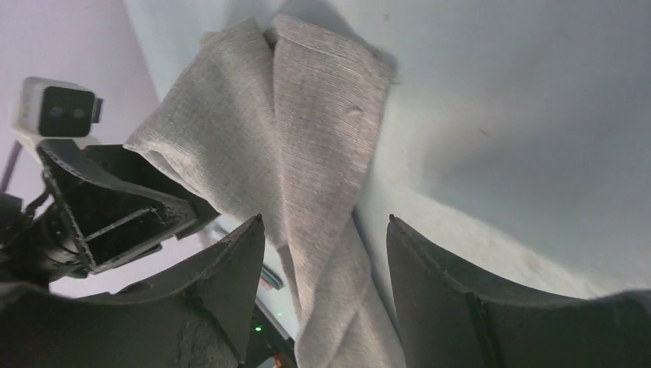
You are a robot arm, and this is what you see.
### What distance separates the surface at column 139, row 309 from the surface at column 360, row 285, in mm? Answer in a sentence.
Between the surface at column 139, row 309 and the surface at column 360, row 285, the distance is 167 mm.

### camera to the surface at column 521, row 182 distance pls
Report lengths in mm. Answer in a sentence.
The camera sees the surface at column 521, row 182 at a depth of 113 mm.

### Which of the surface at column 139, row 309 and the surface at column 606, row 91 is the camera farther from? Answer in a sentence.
Between the surface at column 139, row 309 and the surface at column 606, row 91, the object deeper in the scene is the surface at column 606, row 91.

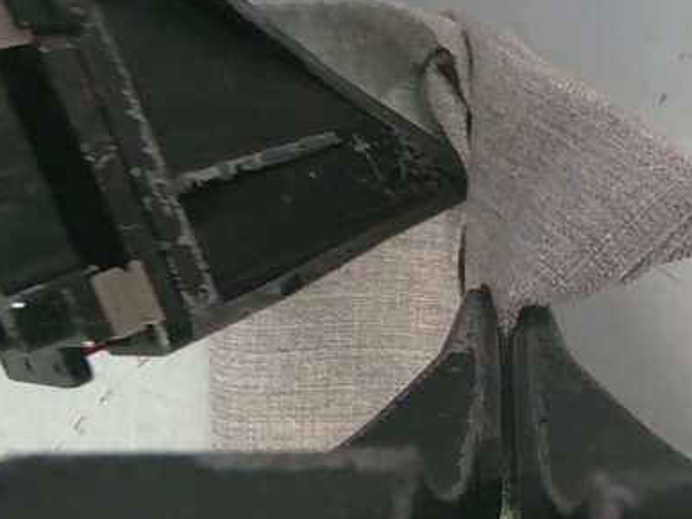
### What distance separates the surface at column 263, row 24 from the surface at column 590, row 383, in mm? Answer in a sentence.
Between the surface at column 263, row 24 and the surface at column 590, row 383, the distance is 94 mm.

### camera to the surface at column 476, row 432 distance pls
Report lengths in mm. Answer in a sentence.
The camera sees the surface at column 476, row 432 at a depth of 82 mm.

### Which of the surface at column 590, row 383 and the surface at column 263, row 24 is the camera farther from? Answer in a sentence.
Between the surface at column 590, row 383 and the surface at column 263, row 24, the object deeper in the scene is the surface at column 263, row 24.

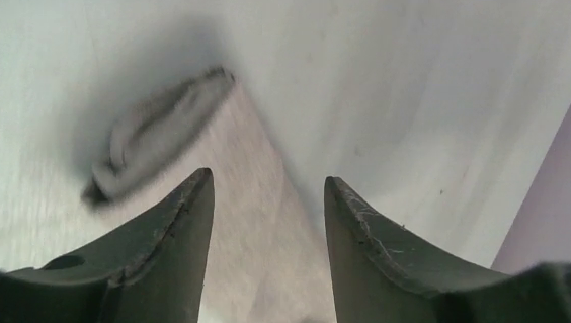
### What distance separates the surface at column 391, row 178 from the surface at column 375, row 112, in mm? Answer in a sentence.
Between the surface at column 391, row 178 and the surface at column 375, row 112, the distance is 87 mm.

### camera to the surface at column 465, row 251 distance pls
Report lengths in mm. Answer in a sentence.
The camera sees the surface at column 465, row 251 at a depth of 661 mm.

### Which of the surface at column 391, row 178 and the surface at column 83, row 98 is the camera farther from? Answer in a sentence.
Between the surface at column 391, row 178 and the surface at column 83, row 98, the object deeper in the scene is the surface at column 391, row 178.

